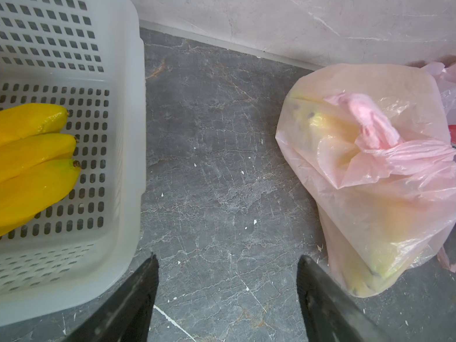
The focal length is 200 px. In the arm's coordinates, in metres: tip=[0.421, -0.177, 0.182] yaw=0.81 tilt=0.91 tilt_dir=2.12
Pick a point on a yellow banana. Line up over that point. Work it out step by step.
Yellow banana: pixel (57, 147)
Spot straight below the gripper: (186, 256)
Error right in the image: about -0.132 m
Error up in the image: about 0.087 m
Image right, in the arm's axes = (cos(yaw), sin(yaw)) = (cos(0.81), sin(0.81)) = (0.689, 0.724)
Image up, in the arm's axes = (-sin(yaw), cos(yaw)) = (-0.724, 0.689)
Move = error right * image right + error up * image up = -0.132 * (0.689, 0.724) + 0.087 * (-0.724, 0.689) = (-0.154, -0.036) m
Target = tip + move = (0.421, -0.177) + (-0.154, -0.036) = (0.267, -0.213) m
Length of the move = sqrt((-0.154)^2 + (-0.036)^2) = 0.158 m
Lined up before the move (within 0.02 m)? 0.158 >= 0.02, so no
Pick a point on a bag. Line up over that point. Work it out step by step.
Bag: pixel (369, 153)
Spot straight below the gripper: (186, 256)
Error right in the image: about 0.158 m
Error up in the image: about 0.091 m
Image right, in the arm's axes = (cos(yaw), sin(yaw)) = (cos(0.81), sin(0.81)) = (0.689, 0.724)
Image up, in the arm's axes = (-sin(yaw), cos(yaw)) = (-0.724, 0.689)
Move = error right * image right + error up * image up = 0.158 * (0.689, 0.724) + 0.091 * (-0.724, 0.689) = (0.043, 0.177) m
Target = tip + move = (0.421, -0.177) + (0.043, 0.177) = (0.464, 0.000) m
Length of the move = sqrt(0.043^2 + 0.177^2) = 0.182 m
Lined up before the move (within 0.02 m)? 0.182 >= 0.02, so no
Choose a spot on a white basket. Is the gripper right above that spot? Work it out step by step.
White basket: pixel (61, 48)
Spot straight below the gripper: (186, 256)
Error right in the image: about -0.171 m
Error up in the image: about 0.213 m
Image right, in the arm's axes = (cos(yaw), sin(yaw)) = (cos(0.81), sin(0.81)) = (0.689, 0.724)
Image up, in the arm's axes = (-sin(yaw), cos(yaw)) = (-0.724, 0.689)
Move = error right * image right + error up * image up = -0.171 * (0.689, 0.724) + 0.213 * (-0.724, 0.689) = (-0.272, 0.023) m
Target = tip + move = (0.421, -0.177) + (-0.272, 0.023) = (0.149, -0.154) m
Length of the move = sqrt((-0.272)^2 + 0.023^2) = 0.273 m
Lined up (within 0.02 m)? 0.273 >= 0.02, so no
